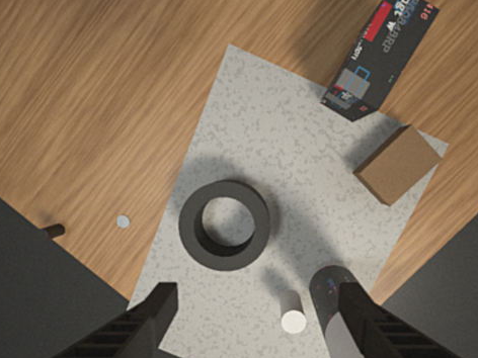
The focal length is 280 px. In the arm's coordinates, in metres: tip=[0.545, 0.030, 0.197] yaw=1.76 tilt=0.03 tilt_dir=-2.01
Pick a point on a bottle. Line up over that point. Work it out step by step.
Bottle: pixel (338, 334)
Spot straight below the gripper: (264, 211)
Offset right in the image ≈ 0.069 m
Offset up in the image ≈ -0.096 m
Image right, in the arm's axes = (cos(yaw), sin(yaw)) = (cos(1.76), sin(1.76)) = (-0.188, 0.982)
Image up, in the arm's axes = (-sin(yaw), cos(yaw)) = (-0.982, -0.188)
Move = offset right · image right + offset up · image up = 0.069 · (-0.188, 0.982) + (-0.096) · (-0.982, -0.188) = (0.081, 0.086) m
New position = tip + move = (0.545, 0.030) + (0.081, 0.086) = (0.626, 0.116) m
Distance to move = √(0.081² + 0.086²) = 0.118 m
Already lined up (within 0.02 m)? 0.118 ≥ 0.02, so no
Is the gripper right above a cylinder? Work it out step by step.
Cylinder: pixel (292, 311)
Spot straight below the gripper: (264, 211)
Offset right in the image ≈ 0.036 m
Offset up in the image ≈ -0.125 m
Image right, in the arm's axes = (cos(yaw), sin(yaw)) = (cos(1.76), sin(1.76)) = (-0.188, 0.982)
Image up, in the arm's axes = (-sin(yaw), cos(yaw)) = (-0.982, -0.188)
Move = offset right · image right + offset up · image up = 0.036 · (-0.188, 0.982) + (-0.125) · (-0.982, -0.188) = (0.116, 0.059) m
New position = tip + move = (0.545, 0.030) + (0.116, 0.059) = (0.661, 0.089) m
Distance to move = √(0.116² + 0.059²) = 0.130 m
Lined up (within 0.02 m)? 0.130 ≥ 0.02, so no
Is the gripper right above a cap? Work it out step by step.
Cap: pixel (49, 232)
Spot straight below the gripper: (264, 211)
Offset right in the image ≈ -0.289 m
Offset up in the image ≈ -0.034 m
Image right, in the arm's axes = (cos(yaw), sin(yaw)) = (cos(1.76), sin(1.76)) = (-0.188, 0.982)
Image up, in the arm's axes = (-sin(yaw), cos(yaw)) = (-0.982, -0.188)
Move = offset right · image right + offset up · image up = -0.289 · (-0.188, 0.982) + (-0.034) · (-0.982, -0.188) = (0.088, -0.277) m
New position = tip + move = (0.545, 0.030) + (0.088, -0.277) = (0.633, -0.247) m
Distance to move = √(0.088² + (-0.277)²) = 0.291 m
Lined up (within 0.02 m)? 0.291 ≥ 0.02, so no
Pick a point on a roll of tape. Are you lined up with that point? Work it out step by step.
Roll of tape: pixel (209, 247)
Spot straight below the gripper: (264, 211)
Offset right in the image ≈ -0.073 m
Offset up in the image ≈ -0.051 m
Image right, in the arm's axes = (cos(yaw), sin(yaw)) = (cos(1.76), sin(1.76)) = (-0.188, 0.982)
Image up, in the arm's axes = (-sin(yaw), cos(yaw)) = (-0.982, -0.188)
Move = offset right · image right + offset up · image up = -0.073 · (-0.188, 0.982) + (-0.051) · (-0.982, -0.188) = (0.064, -0.062) m
New position = tip + move = (0.545, 0.030) + (0.064, -0.062) = (0.609, -0.032) m
Distance to move = √(0.064² + (-0.062)²) = 0.089 m
Lined up (within 0.02 m)? 0.089 ≥ 0.02, so no
